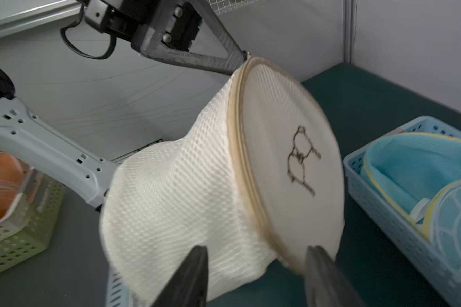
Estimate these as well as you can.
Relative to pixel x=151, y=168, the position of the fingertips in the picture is lower.
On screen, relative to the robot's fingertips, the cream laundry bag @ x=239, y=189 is higher.
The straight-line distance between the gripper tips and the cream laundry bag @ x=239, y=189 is 3 cm.
